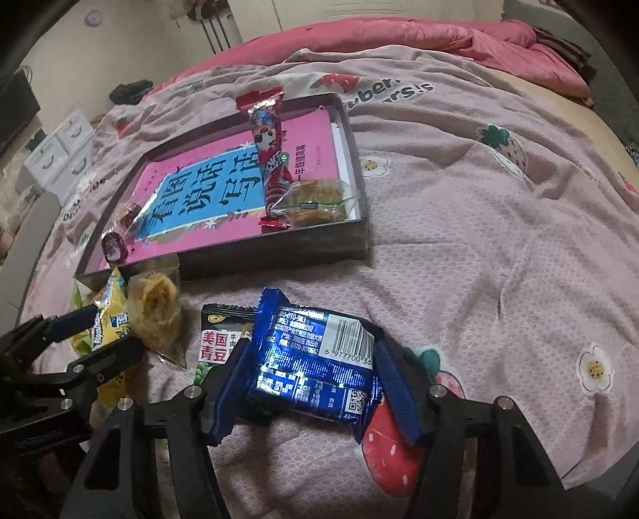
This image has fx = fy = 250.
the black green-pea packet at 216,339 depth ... 5.0 inches
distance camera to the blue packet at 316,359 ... 4.1 inches
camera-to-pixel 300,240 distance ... 5.5 inches
